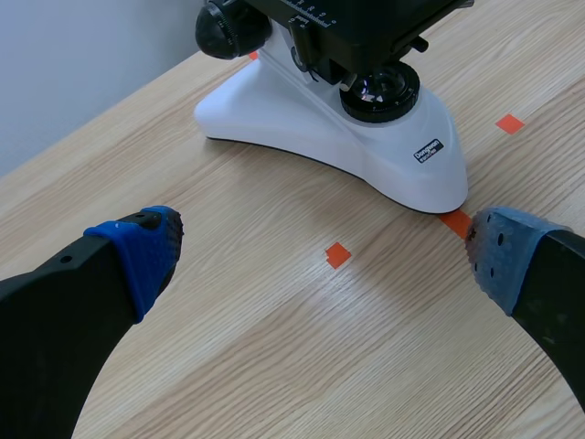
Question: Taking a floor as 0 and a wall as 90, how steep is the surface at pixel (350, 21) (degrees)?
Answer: 6

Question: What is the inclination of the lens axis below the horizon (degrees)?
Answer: 57

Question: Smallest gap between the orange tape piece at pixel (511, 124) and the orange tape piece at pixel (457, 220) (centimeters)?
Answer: 10.0

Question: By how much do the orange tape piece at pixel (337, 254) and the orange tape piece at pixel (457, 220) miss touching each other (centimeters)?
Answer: 8.5

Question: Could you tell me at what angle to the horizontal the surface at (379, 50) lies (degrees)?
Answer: 88

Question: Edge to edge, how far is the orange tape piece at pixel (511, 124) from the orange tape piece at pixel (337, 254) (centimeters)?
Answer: 19.4

